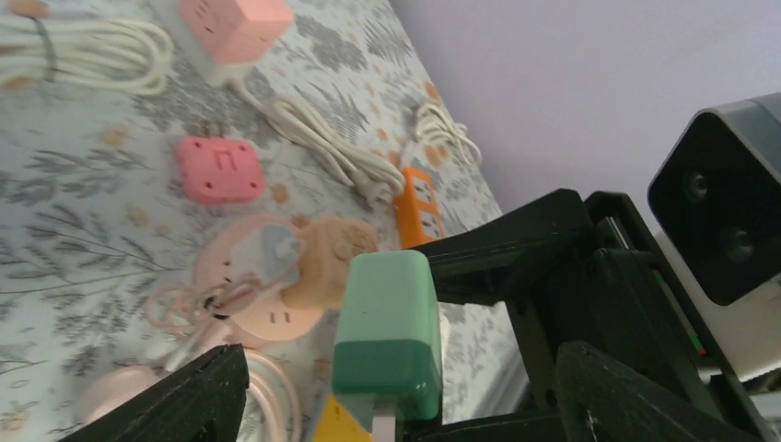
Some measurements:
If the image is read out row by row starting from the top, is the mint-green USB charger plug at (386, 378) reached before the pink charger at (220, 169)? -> No.
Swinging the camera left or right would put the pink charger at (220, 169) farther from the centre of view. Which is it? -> Right.
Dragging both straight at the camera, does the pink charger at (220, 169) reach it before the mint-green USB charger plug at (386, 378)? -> No.
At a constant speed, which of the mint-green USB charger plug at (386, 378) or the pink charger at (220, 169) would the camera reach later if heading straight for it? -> The pink charger.
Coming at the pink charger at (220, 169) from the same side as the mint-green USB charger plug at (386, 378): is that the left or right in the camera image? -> Right.
